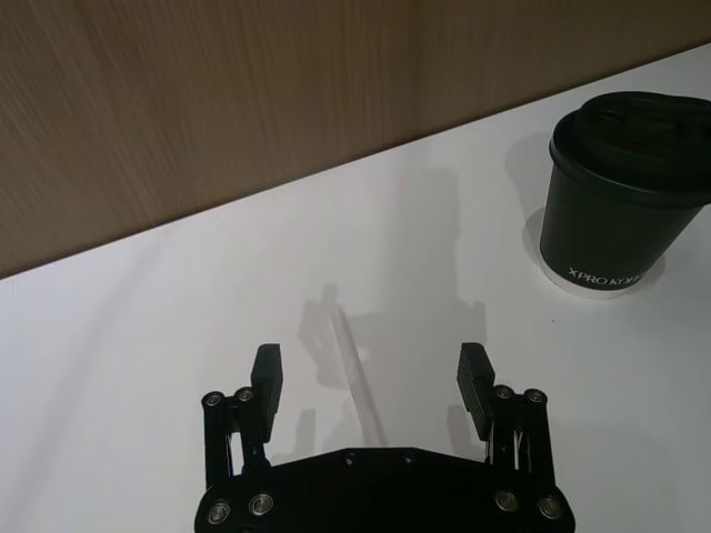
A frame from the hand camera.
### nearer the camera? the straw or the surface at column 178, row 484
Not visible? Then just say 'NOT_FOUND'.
The surface at column 178, row 484.

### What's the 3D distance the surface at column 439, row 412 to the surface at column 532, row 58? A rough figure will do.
37 cm.

